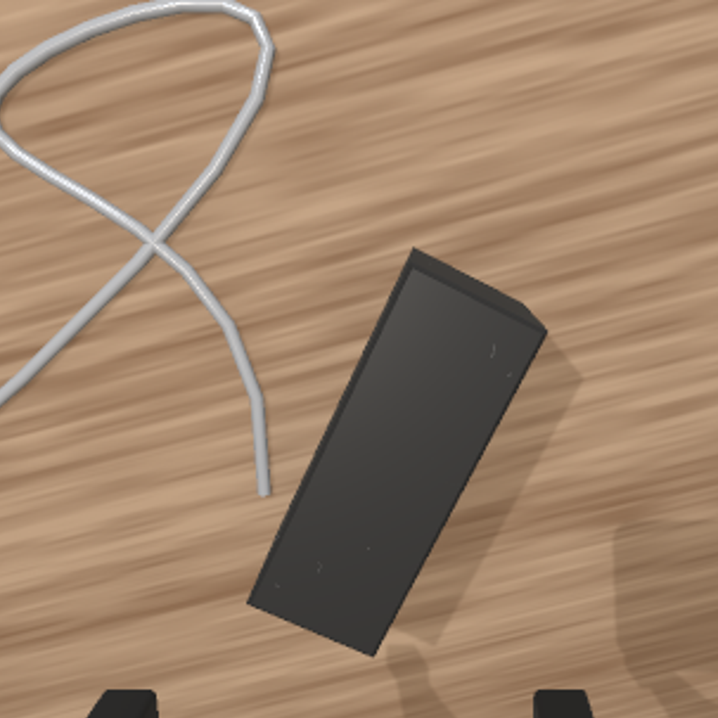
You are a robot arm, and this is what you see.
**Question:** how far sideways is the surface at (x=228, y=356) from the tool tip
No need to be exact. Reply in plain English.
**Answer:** Around 2 inches left.

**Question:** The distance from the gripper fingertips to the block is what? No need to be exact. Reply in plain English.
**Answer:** Looks like 4 inches.

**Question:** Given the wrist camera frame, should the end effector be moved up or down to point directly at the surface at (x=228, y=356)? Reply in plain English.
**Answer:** Up, in the camera frame.

